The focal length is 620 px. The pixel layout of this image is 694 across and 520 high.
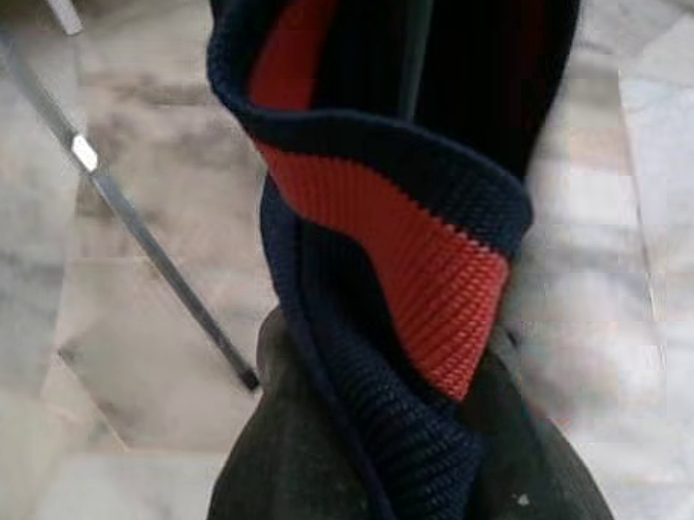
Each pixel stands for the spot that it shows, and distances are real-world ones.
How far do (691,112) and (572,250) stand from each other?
1.173 ft

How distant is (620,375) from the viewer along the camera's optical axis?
807 mm

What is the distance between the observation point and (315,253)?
6.5 cm

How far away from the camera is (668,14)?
1179mm

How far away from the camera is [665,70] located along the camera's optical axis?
1099mm

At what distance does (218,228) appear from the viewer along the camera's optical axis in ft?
3.162

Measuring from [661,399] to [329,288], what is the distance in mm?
848

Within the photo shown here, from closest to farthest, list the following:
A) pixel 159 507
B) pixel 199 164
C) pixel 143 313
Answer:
pixel 159 507
pixel 143 313
pixel 199 164

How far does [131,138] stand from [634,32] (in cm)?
93.2

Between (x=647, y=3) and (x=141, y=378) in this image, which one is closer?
(x=141, y=378)

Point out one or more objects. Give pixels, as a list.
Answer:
- red collar (426, 260)

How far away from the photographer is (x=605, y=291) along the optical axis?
87.3 centimetres

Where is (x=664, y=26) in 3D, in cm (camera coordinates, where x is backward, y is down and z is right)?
(-116.1, -42.7, 58.4)

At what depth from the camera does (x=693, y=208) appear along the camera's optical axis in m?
0.942

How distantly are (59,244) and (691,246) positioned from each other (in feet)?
3.164

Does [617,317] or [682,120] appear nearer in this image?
[617,317]

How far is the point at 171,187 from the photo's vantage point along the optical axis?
1.016 m

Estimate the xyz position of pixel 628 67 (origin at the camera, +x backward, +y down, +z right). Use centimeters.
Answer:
(-110.9, -33.8, 49.6)
